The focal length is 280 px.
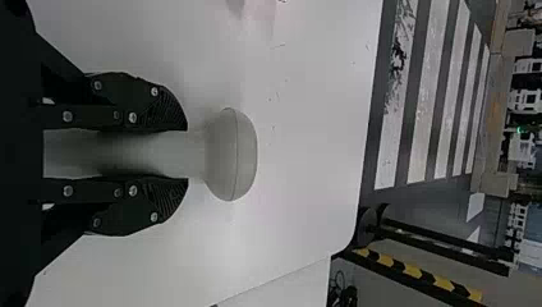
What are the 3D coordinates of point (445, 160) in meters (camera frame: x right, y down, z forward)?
(2.281, 0.111, 3.701)

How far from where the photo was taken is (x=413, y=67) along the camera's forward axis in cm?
251.5

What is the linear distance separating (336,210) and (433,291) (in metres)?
1.00

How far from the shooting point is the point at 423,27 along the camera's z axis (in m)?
2.58

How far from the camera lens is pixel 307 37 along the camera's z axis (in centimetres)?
32.8

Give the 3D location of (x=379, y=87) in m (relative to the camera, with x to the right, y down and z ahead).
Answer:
(0.782, -0.489, 2.091)

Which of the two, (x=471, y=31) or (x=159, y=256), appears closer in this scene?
(x=159, y=256)

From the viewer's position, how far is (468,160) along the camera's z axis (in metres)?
4.79

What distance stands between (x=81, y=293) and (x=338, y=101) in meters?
0.34

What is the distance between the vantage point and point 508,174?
6116 mm

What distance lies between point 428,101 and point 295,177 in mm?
3098

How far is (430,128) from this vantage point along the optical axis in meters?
3.06

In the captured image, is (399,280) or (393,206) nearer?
(399,280)

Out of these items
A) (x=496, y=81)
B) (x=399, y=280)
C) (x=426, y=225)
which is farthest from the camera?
(x=496, y=81)

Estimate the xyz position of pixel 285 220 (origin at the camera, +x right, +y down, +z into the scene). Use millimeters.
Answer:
(13, 84, 340)

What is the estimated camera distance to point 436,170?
3463mm

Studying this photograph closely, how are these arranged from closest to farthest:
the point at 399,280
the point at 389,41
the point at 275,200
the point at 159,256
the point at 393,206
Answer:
the point at 159,256 → the point at 275,200 → the point at 399,280 → the point at 389,41 → the point at 393,206

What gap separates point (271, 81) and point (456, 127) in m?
4.47

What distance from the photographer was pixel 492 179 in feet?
17.07

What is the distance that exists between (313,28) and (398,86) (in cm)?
225.7

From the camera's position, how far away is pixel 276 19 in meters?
0.29

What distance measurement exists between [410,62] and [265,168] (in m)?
2.62

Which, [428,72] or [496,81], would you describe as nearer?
[428,72]
